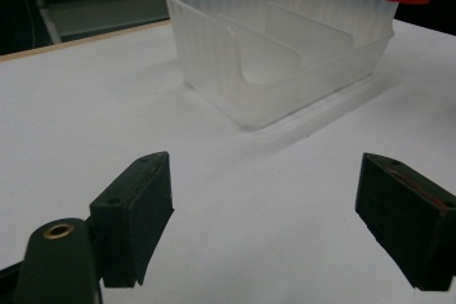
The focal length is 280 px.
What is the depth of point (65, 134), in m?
0.25
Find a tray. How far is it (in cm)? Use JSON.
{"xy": [273, 66], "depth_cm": 27.0}
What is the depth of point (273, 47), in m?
0.26
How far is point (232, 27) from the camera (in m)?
0.29
